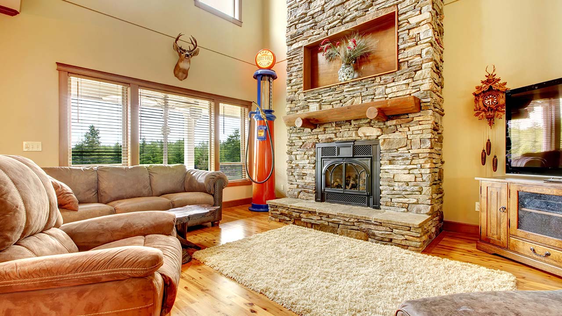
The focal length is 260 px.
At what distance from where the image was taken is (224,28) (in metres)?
5.13

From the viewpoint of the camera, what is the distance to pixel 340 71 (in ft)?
13.1

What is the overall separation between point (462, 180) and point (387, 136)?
3.66ft

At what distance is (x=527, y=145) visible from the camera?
257cm

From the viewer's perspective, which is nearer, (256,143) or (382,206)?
(382,206)

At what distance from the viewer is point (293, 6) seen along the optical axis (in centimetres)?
466

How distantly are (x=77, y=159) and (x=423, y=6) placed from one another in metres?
4.90

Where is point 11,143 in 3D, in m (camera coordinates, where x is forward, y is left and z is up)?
(3.08, 3.16, 0.17)

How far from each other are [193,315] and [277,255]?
1.07m

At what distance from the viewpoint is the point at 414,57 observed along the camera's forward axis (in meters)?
3.27

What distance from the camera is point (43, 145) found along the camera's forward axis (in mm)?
3293

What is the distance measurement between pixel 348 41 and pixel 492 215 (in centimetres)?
292

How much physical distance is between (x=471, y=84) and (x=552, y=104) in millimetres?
1031

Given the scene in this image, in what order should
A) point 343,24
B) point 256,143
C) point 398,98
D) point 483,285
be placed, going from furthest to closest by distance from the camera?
point 256,143 → point 343,24 → point 398,98 → point 483,285

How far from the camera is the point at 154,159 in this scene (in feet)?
14.1

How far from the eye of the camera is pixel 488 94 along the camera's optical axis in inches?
119

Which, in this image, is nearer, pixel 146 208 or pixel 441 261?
pixel 441 261

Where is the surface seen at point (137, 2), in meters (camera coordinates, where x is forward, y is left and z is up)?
(4.05, 2.21, 2.40)

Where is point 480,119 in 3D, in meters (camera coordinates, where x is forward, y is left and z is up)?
(3.09, -2.35, 0.46)

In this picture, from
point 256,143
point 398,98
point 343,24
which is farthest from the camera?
point 256,143

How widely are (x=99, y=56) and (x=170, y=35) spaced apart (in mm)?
1167

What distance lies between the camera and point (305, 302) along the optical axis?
5.78ft

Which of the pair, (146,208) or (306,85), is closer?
(146,208)
